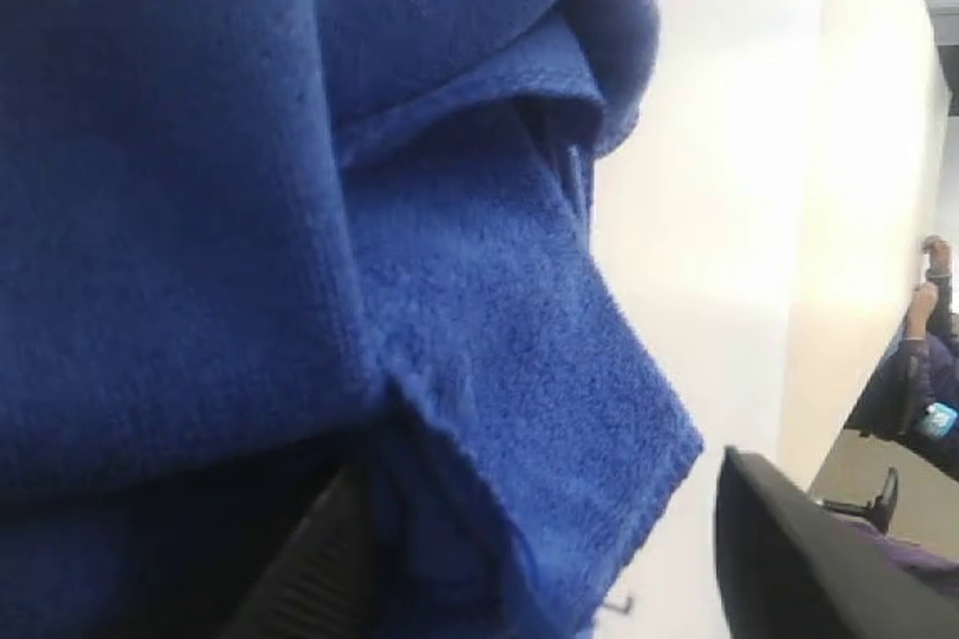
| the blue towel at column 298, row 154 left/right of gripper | left |
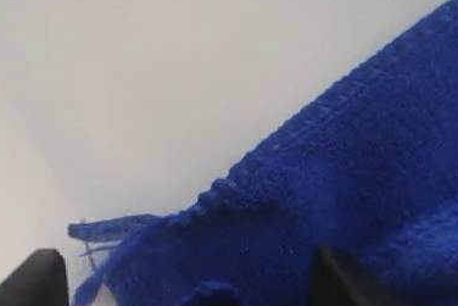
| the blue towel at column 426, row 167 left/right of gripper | right |
